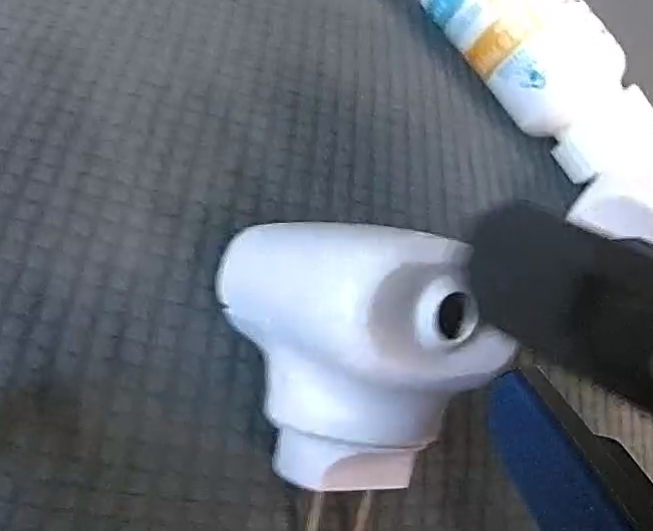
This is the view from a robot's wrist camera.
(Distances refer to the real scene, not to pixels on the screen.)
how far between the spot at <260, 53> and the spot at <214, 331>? 96 mm
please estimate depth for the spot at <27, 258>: 133 mm
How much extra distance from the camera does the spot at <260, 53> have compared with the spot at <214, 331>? 46 mm
